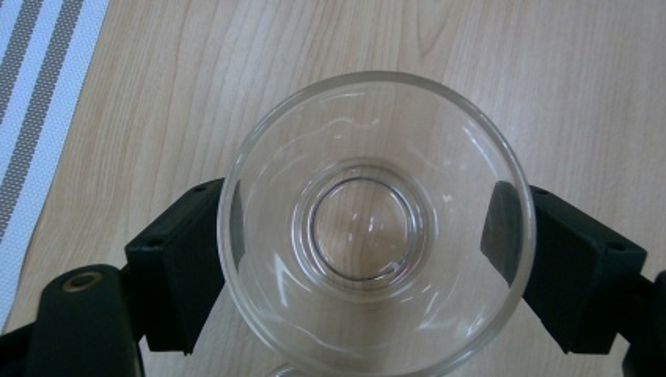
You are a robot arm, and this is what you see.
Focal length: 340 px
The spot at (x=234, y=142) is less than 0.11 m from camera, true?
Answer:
nope
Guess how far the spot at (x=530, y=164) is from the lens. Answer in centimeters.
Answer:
Somewhere near 16.2 cm.
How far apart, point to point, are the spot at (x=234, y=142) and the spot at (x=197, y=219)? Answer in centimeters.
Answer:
Roughly 10.2 cm.
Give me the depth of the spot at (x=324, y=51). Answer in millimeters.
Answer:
The camera is 174 mm from the spot at (x=324, y=51).
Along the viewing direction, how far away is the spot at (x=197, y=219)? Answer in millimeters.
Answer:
Somewhere near 76 mm.
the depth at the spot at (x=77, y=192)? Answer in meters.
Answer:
0.172 m or so.
